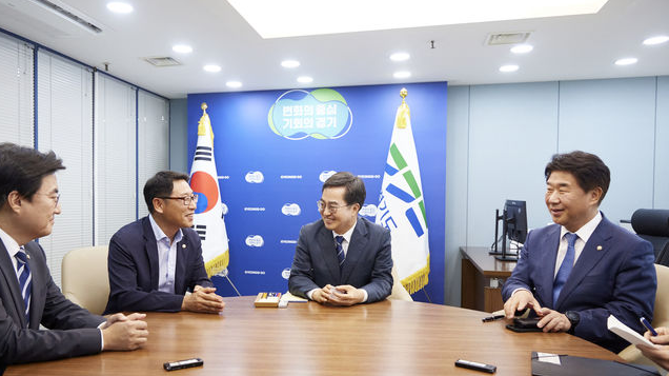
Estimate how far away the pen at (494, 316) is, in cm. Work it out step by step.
Opposite edges: (481, 320), (504, 313)
Actual size parallel to the image plane ≈ 11.1 cm
Size in the image = √((504 - 481)² + (320 - 313)²) = 24 px
Focal length ≈ 450 px
Distance from the camera = focal length × actual size / size in the image = 450 × 11.1 / 24 = 208.1 cm
